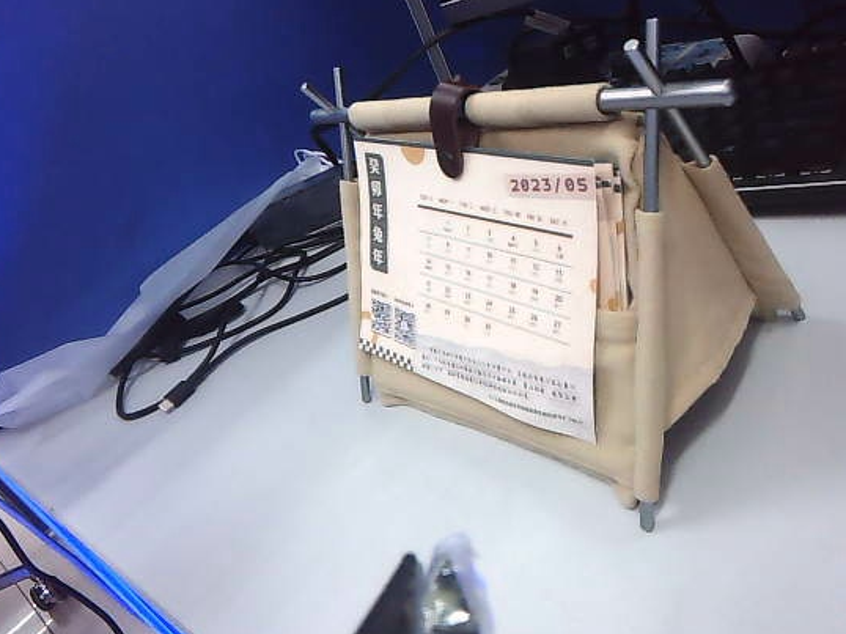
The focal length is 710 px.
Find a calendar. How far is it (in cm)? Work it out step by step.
Location: (480, 258)
Edges: (472, 397), (478, 151)
Size in the image = √((478 − 472)² + (397 − 151)²) = 246 px
True size ≈ 11.2 cm
Depth = focal length × true size / size in the image = 710 × 11.2 / 246 = 32.3 cm
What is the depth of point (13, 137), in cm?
55.2
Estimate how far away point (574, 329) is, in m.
0.276
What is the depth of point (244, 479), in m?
0.391
